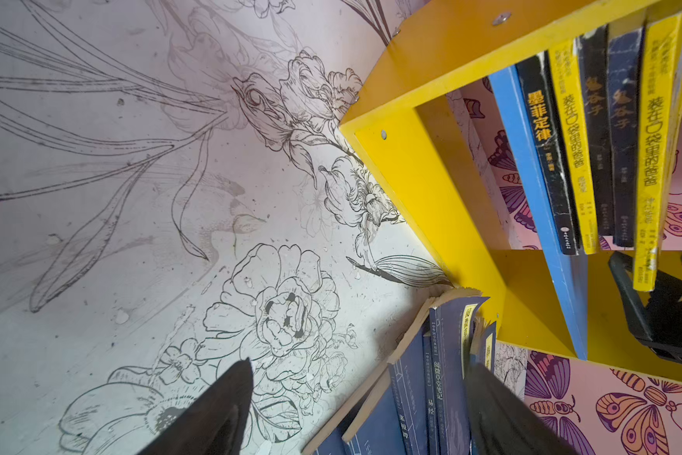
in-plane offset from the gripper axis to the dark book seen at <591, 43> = Right: 0.135 m, then up: 0.109 m
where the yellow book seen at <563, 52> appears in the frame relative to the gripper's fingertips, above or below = Above
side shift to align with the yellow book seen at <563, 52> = Right: 0.121 m
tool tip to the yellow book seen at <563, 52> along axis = 0.115 m
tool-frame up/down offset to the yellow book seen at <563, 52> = Up: 0.105 m
